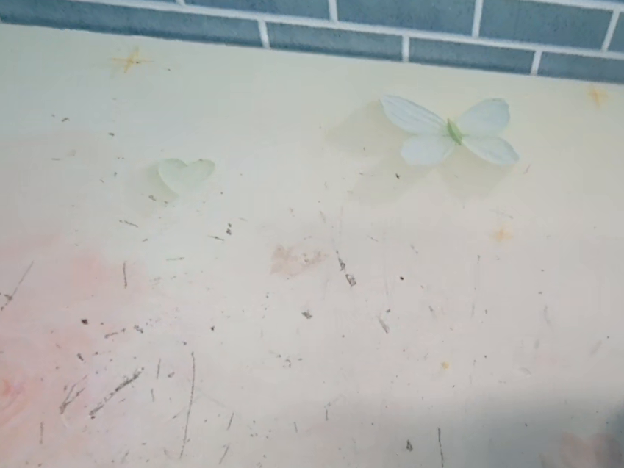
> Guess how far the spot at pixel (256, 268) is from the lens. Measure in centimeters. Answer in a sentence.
The spot at pixel (256, 268) lies at roughly 31.5 centimeters from the camera.
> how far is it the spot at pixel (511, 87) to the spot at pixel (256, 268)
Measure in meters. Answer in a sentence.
The vector from the spot at pixel (511, 87) to the spot at pixel (256, 268) has a length of 0.275 meters.
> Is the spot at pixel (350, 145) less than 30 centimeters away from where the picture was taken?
No
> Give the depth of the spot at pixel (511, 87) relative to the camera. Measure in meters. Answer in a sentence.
The camera is separated from the spot at pixel (511, 87) by 0.427 meters.
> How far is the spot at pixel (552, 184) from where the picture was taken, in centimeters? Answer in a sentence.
In camera coordinates, the spot at pixel (552, 184) has a depth of 34.3 centimeters.
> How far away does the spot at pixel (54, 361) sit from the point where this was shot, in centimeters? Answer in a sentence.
The camera sees the spot at pixel (54, 361) at a depth of 28.8 centimeters.
